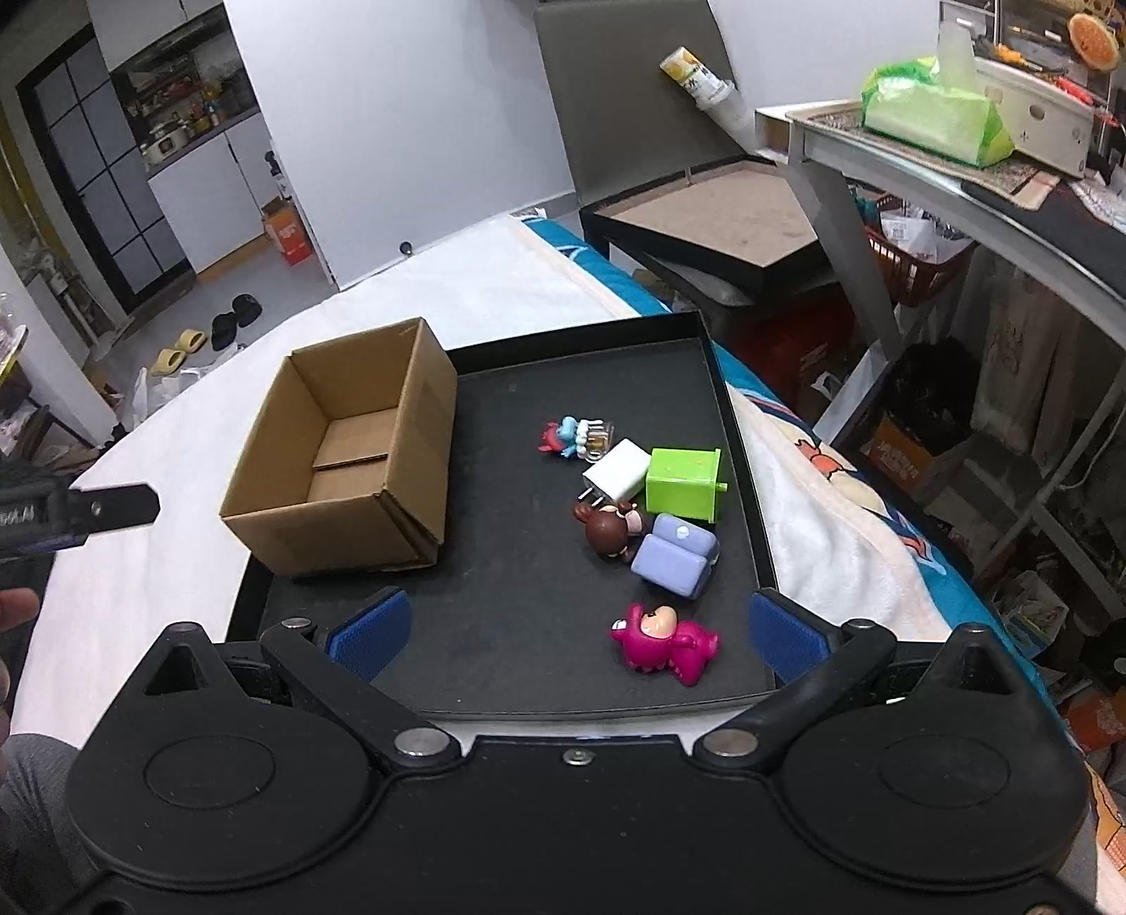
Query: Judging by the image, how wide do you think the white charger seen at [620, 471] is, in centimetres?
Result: roughly 4.8cm
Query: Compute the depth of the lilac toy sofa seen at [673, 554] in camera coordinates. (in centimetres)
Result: Approximately 30.9cm.
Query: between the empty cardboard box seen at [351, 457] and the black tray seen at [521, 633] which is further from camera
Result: I'd go with the empty cardboard box.
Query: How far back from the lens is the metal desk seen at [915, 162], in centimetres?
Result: It's roughly 23.8cm from the lens.
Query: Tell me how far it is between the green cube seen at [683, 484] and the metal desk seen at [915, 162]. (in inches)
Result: It's about 10.5in.
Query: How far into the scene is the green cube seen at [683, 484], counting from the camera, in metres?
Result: The green cube seen at [683, 484] sits about 0.333m away.
